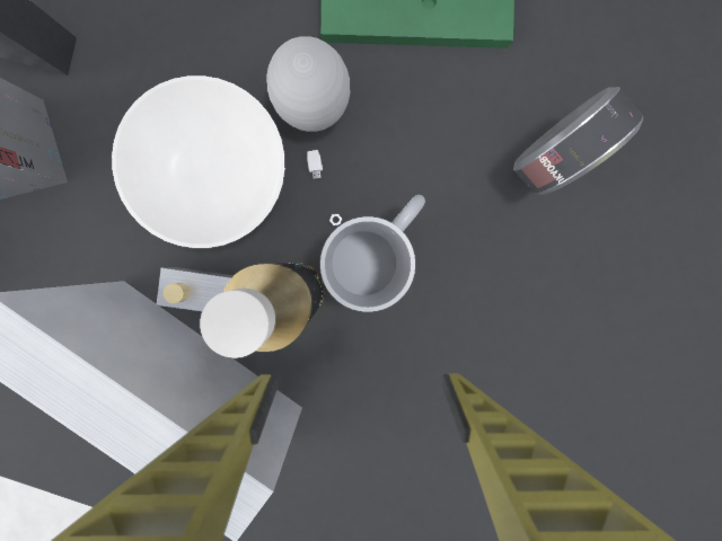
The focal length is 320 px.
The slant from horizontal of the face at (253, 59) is 0°.
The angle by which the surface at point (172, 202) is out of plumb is 50°.
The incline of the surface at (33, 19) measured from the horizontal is 90°.
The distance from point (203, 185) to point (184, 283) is 9.0 centimetres.
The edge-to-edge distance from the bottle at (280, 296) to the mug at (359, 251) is 0.9 centimetres.
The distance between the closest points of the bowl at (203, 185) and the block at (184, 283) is 2.6 centimetres.
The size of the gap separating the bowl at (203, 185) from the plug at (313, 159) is 2.9 centimetres.
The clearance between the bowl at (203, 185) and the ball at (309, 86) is 0.7 centimetres.
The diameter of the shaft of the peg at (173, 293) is 1.6 centimetres.
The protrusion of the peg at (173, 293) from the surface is 1.2 centimetres.
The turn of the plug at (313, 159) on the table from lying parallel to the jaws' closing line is 81°.
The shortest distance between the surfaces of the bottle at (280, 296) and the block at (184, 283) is 2.5 centimetres.
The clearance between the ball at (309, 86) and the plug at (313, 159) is 1.7 centimetres.
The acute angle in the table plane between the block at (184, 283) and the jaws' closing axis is 8°.
